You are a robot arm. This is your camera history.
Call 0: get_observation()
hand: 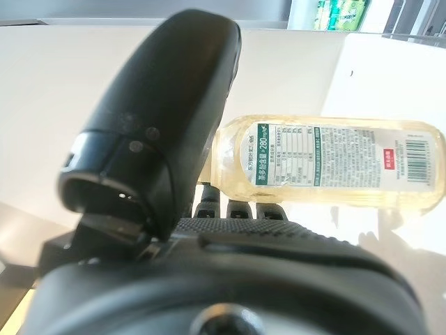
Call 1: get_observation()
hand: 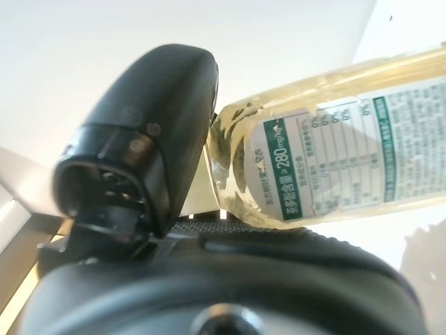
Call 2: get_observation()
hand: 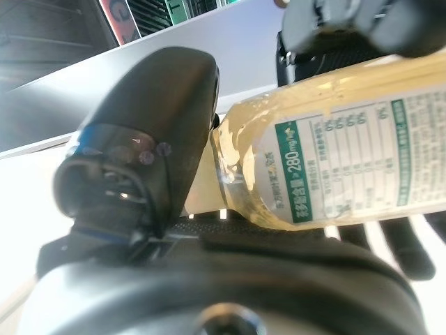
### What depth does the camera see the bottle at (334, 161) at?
Approx. 0.074 meters.

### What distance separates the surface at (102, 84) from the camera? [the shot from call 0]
Approx. 0.312 meters.

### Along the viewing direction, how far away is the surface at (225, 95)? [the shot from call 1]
Approx. 0.334 meters.

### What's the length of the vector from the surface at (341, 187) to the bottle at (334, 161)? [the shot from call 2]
Approx. 0.010 meters.

